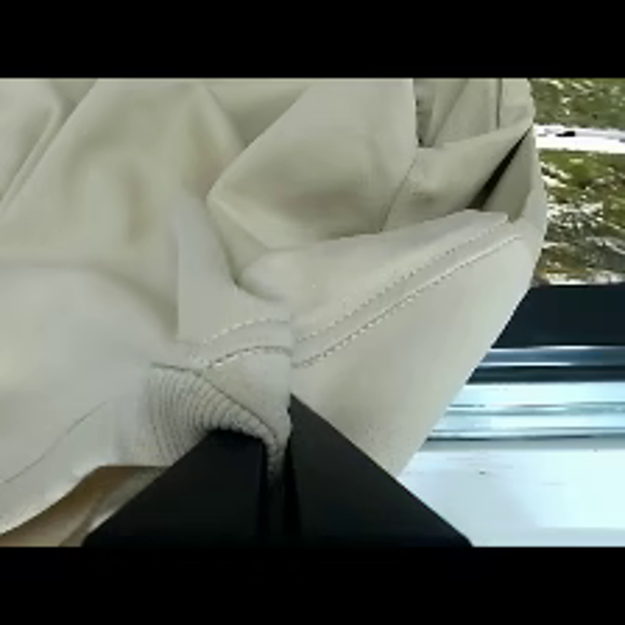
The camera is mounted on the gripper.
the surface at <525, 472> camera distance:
0.441 meters
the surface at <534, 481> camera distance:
0.442 meters
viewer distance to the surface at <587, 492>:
0.440 meters
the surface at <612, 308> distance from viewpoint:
0.406 meters
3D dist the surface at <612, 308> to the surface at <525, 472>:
0.124 meters
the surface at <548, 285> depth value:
0.406 meters
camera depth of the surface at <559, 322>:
0.412 meters
